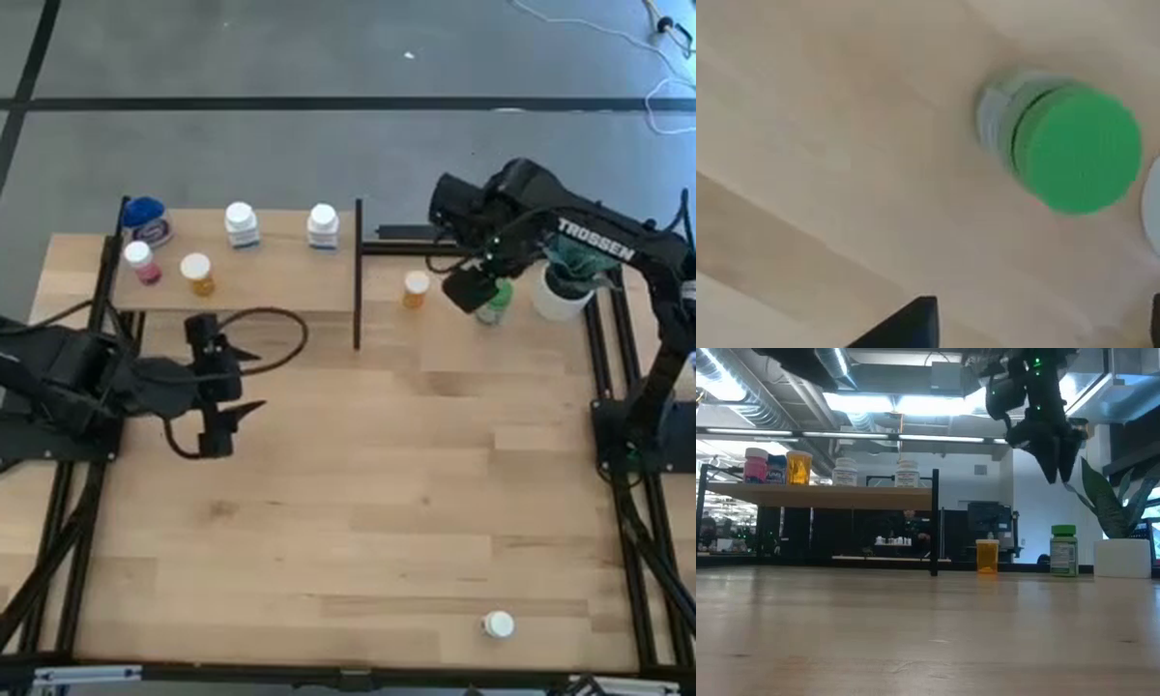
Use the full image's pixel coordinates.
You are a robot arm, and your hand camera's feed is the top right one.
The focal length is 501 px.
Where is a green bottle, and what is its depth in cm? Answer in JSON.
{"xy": [1063, 141], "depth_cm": 17.1}
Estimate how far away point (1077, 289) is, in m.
0.29
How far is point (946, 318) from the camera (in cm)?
28.2
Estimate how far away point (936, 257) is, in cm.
26.9
